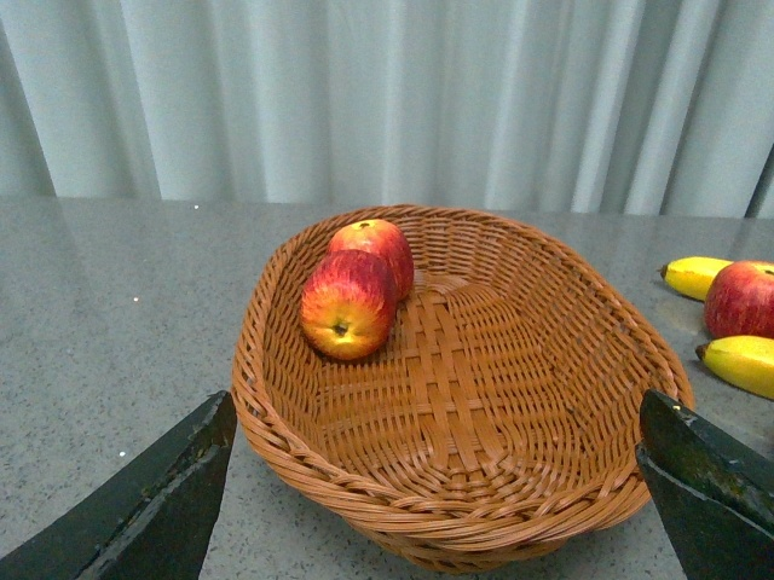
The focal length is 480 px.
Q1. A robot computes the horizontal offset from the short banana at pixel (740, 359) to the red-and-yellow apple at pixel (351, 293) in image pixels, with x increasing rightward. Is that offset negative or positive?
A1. Negative

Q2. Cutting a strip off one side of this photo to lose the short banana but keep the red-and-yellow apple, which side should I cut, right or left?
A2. Right

